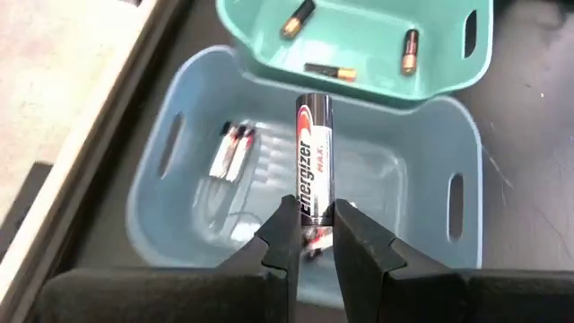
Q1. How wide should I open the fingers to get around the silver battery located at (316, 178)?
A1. That'd be about 1.4 cm.

